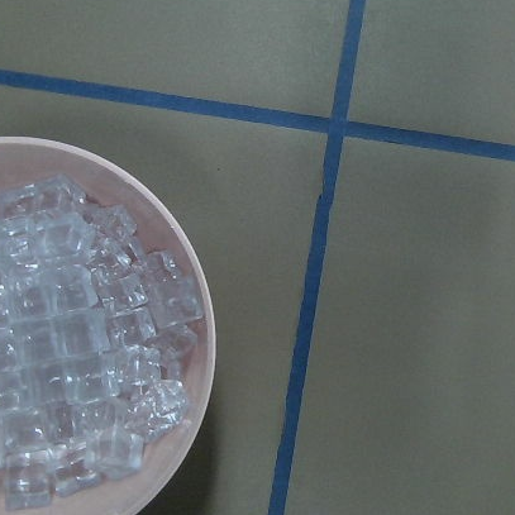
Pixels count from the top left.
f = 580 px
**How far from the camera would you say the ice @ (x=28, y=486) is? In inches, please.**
That's 12.5 inches.

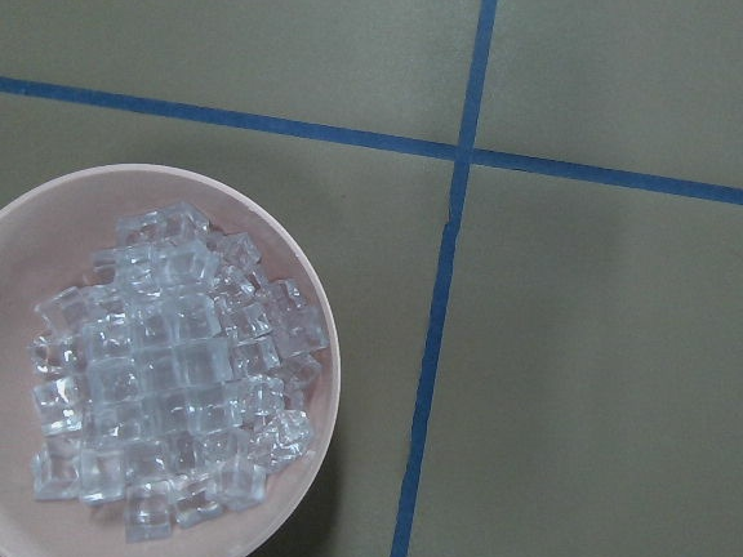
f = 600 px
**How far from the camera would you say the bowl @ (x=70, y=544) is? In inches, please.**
That's 11.8 inches.

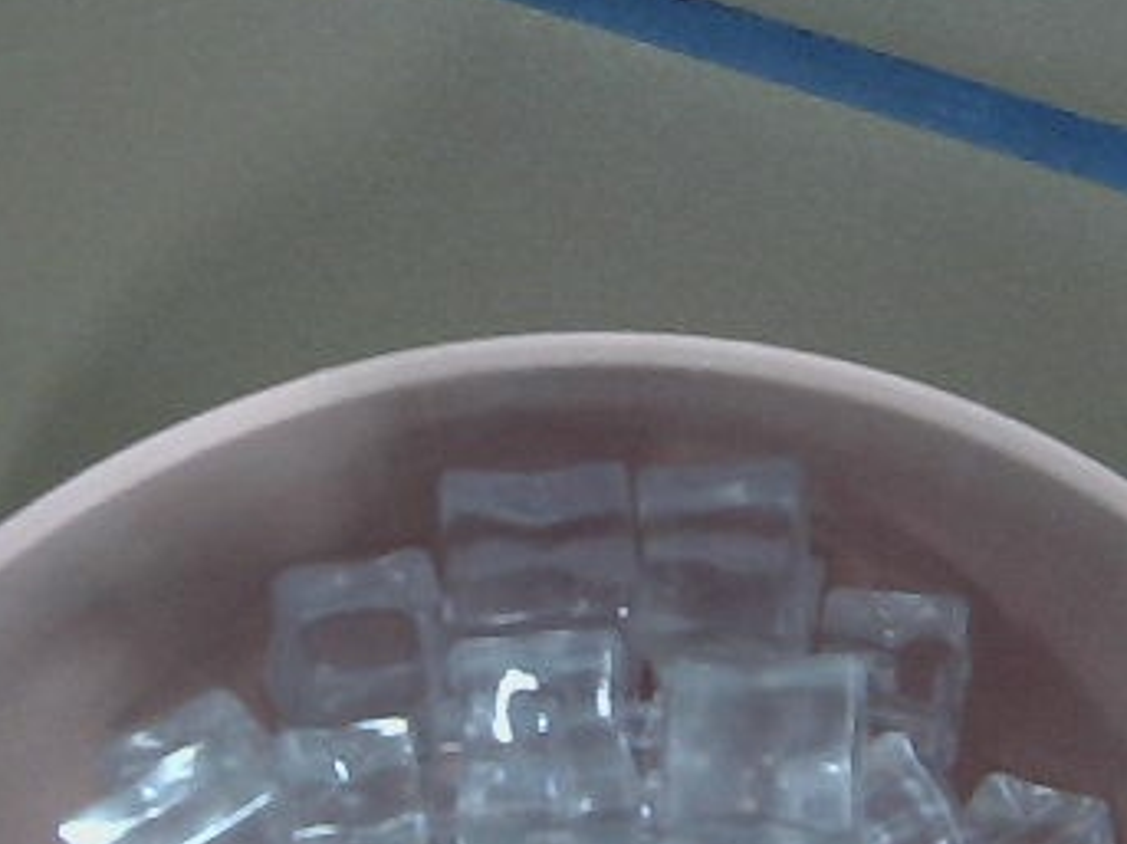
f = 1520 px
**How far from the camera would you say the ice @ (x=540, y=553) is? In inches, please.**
That's 7.6 inches.

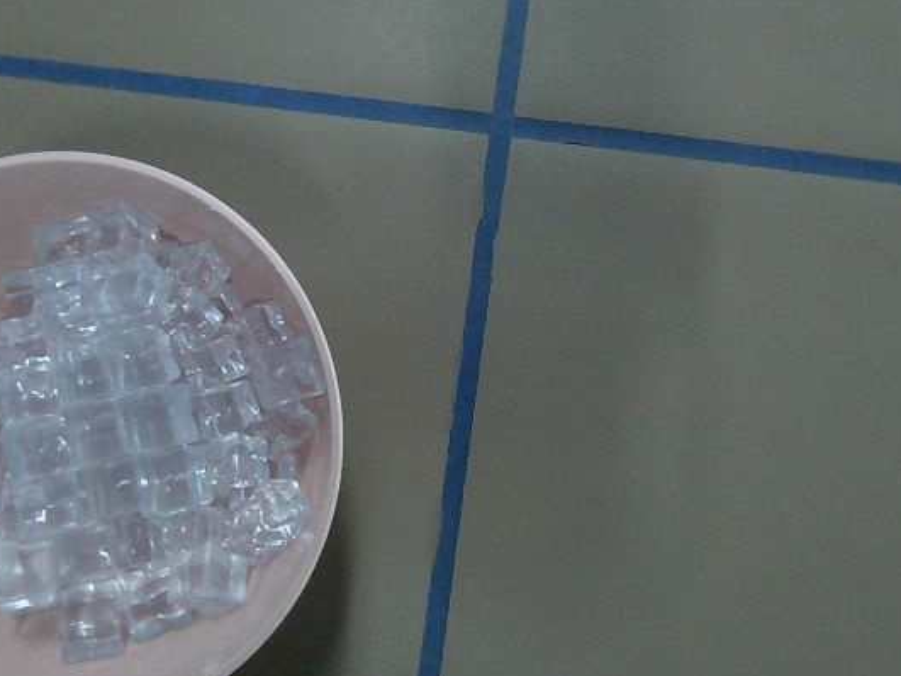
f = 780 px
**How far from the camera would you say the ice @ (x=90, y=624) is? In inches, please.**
That's 12.3 inches.

